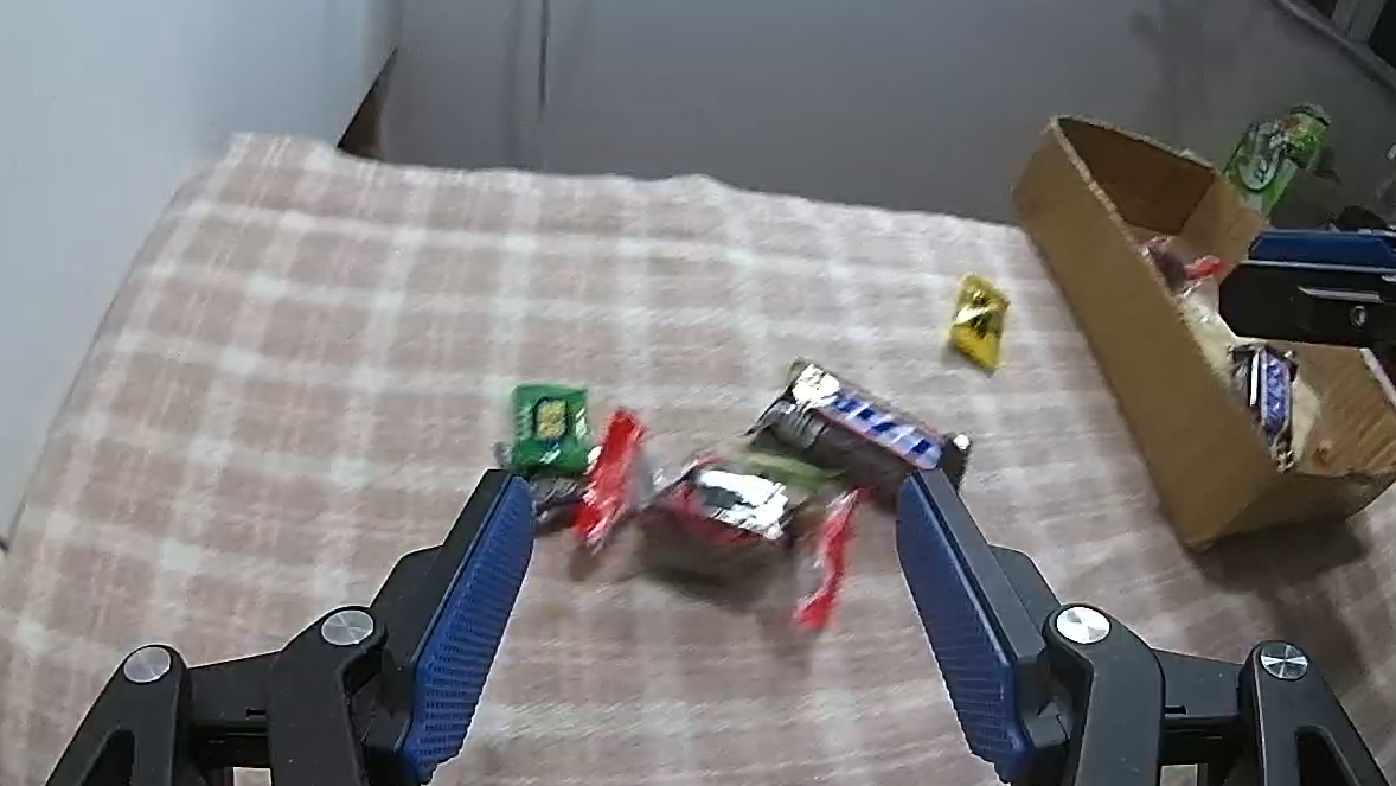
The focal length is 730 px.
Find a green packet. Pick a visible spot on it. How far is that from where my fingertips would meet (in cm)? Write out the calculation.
Where the fingertips would meet: pixel (714, 484), depth ≈ 13.1 cm
Green packet: pixel (549, 425), depth ≈ 22.2 cm
Forward = object depth − fingertip depth = 22.2 − 13.1 = 9.1 cm
Right of the fingertips ≈ -5.2 cm
Down from the fingertips ≈ 0.6 cm
Distance = √(forward² + right² + down²) = √(9.1² + (-5.2)² + 0.6²) = 10.5 cm
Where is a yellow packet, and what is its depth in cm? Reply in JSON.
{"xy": [979, 319], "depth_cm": 31.3}
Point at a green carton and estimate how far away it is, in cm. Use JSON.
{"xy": [1280, 152], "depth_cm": 77.2}
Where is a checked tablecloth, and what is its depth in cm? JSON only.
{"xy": [609, 749], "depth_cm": 16.0}
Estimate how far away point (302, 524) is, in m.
0.183
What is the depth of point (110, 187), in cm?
21.0
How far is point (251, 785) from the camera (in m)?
0.124
